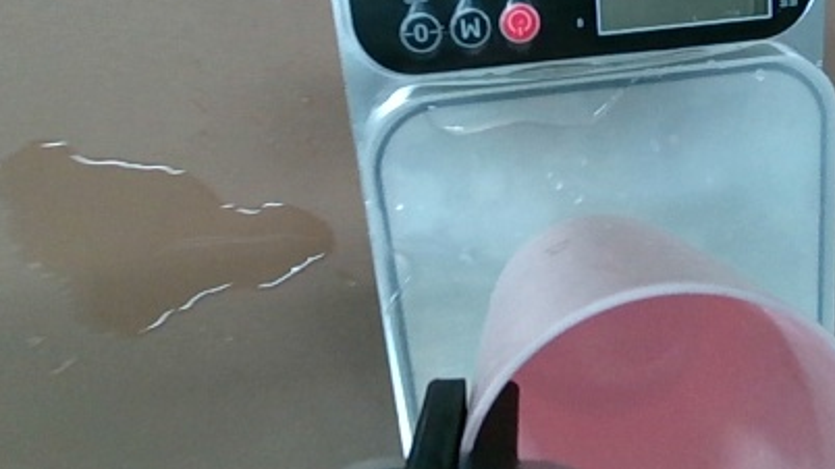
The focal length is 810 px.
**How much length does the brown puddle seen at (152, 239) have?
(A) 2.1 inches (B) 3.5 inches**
(B) 3.5 inches

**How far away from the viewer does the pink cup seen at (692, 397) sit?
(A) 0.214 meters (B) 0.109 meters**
(A) 0.214 meters

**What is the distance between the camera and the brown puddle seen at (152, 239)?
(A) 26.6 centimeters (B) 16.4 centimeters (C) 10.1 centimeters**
(A) 26.6 centimeters

